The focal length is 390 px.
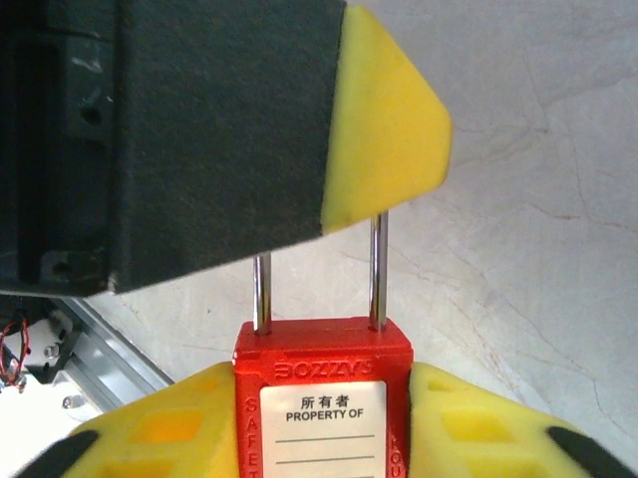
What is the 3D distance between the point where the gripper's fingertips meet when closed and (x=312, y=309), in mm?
183

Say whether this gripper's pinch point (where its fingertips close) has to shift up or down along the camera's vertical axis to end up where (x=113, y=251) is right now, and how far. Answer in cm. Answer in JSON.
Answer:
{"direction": "up", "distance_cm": 3.3}

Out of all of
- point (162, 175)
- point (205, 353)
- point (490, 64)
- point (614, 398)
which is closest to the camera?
point (162, 175)

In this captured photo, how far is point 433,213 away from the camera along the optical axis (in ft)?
0.830

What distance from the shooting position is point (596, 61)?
229 mm

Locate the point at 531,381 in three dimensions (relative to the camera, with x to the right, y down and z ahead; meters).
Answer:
(0.122, 0.080, 0.218)

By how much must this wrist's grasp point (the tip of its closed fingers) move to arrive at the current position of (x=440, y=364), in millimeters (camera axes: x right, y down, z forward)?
(75, 41, 145)

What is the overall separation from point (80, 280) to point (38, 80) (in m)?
0.032

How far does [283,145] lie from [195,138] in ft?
0.042

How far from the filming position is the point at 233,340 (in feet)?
0.973

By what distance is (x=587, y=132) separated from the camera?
0.225 m

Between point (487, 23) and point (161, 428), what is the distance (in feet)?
0.965

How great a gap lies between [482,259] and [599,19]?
6.24 inches

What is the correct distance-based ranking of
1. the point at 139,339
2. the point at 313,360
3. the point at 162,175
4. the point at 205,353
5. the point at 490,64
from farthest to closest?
the point at 139,339, the point at 205,353, the point at 490,64, the point at 313,360, the point at 162,175

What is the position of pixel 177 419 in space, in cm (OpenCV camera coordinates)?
(-2.5, 3.3, 7.2)

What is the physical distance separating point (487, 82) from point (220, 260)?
25.2cm

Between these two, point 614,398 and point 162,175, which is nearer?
point 162,175

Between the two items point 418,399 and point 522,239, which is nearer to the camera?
point 418,399

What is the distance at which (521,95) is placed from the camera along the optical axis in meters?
0.242

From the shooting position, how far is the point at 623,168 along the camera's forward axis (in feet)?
0.707

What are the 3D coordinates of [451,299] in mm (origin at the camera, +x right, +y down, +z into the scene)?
(84, 36, 241)

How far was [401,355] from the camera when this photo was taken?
0.086 metres

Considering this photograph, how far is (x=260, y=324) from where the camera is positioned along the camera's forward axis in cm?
9.1

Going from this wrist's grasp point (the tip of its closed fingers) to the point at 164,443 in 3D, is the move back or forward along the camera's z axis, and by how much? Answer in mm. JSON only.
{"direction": "back", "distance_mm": 30}

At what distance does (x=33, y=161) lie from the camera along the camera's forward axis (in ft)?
0.202

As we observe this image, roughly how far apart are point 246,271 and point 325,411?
0.223 meters

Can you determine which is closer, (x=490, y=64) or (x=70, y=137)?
(x=70, y=137)
